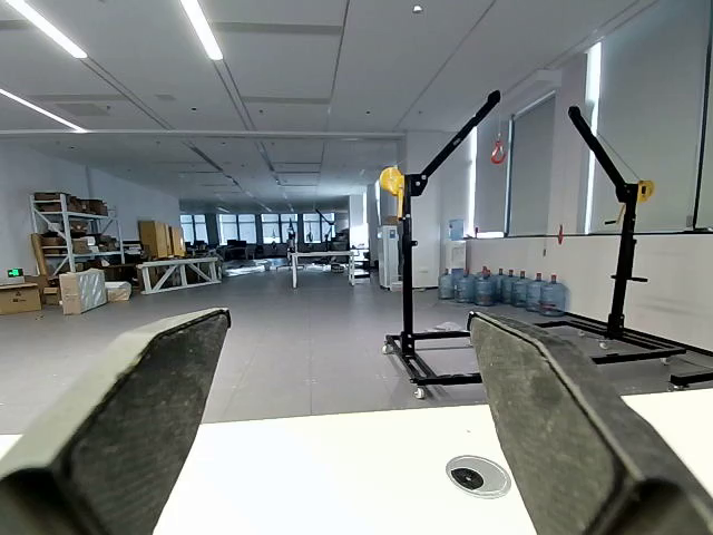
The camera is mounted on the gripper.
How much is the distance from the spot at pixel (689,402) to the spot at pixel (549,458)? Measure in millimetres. 543 mm.
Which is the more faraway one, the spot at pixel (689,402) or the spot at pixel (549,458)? The spot at pixel (689,402).
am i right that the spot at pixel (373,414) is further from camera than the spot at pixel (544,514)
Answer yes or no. Yes.
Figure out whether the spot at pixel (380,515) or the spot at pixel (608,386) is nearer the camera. The spot at pixel (608,386).
